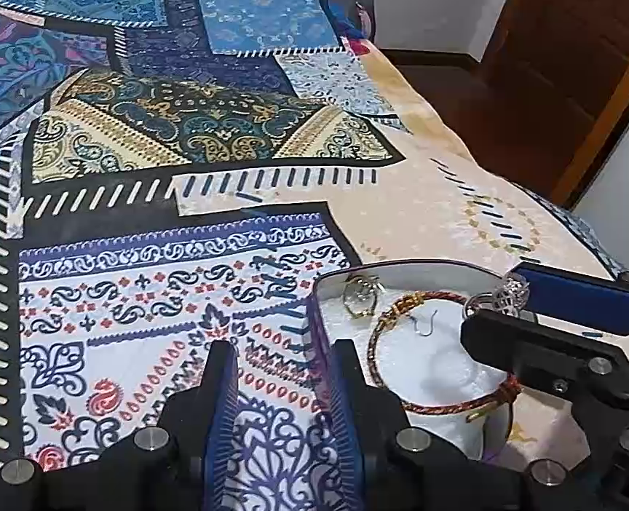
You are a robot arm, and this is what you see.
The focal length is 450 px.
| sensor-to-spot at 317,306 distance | 17.7 cm |
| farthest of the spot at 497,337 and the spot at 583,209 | the spot at 583,209 |
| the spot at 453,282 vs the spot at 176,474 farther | the spot at 453,282 |
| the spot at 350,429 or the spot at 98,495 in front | the spot at 98,495 |
